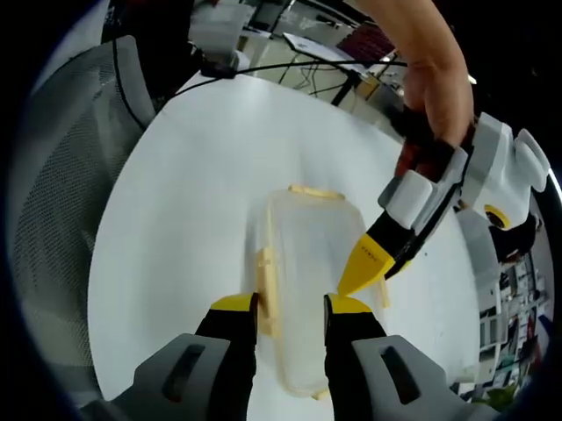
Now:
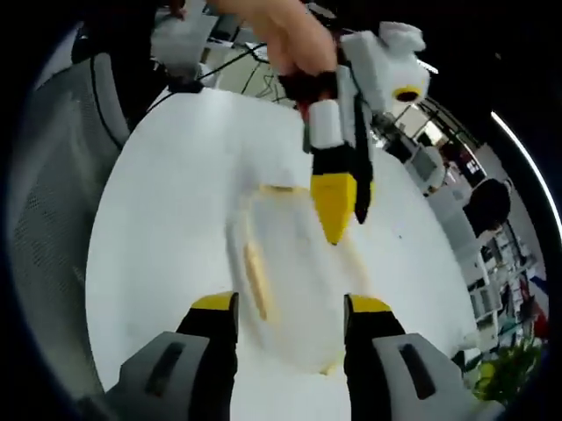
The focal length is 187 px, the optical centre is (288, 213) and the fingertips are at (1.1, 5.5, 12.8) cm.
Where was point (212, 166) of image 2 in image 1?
[241, 157]
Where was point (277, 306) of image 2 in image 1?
[286, 320]
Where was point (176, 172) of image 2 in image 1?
[201, 160]
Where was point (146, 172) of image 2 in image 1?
[168, 157]
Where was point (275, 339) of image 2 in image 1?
[276, 356]
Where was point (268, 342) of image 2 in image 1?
[268, 357]
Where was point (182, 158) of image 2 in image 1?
[208, 146]
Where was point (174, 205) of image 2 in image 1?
[195, 195]
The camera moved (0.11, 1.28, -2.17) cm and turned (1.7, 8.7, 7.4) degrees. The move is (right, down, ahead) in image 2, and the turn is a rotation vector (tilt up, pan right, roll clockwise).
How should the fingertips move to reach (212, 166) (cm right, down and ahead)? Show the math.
In image 1: (241, 157)
Lens distortion: small
Without the rotation = (241, 157) rotated by (-1.7, -8.7, -7.4) degrees = (203, 169)
Parallax in x = 203 - 212 = -9 px, too small to triangulate
Depth by eye ≈ 26.3 cm
Right of the camera ≈ -11.5 cm
Down from the camera ≈ -7.3 cm
Offset = (right, down, depth) - fingertips = (-11.5, -7.3, 26.3) - (1.1, 5.5, 12.8) = (-12.6, -12.8, 13.5) cm
Is that point where the fingertips would close? no
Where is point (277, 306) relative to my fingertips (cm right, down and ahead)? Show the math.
In image 1: (286, 320)
Lens distortion: too large to triangulate
Depth by eye ≈ 18.9 cm
Right of the camera ≈ -1.2 cm
Down from the camera ≈ 10.3 cm
Offset = (right, down, depth) - fingertips = (-1.2, 10.3, 18.9) - (1.1, 5.5, 12.8) = (-2.3, 4.8, 6.1) cm
Is that point where the fingertips would close? no
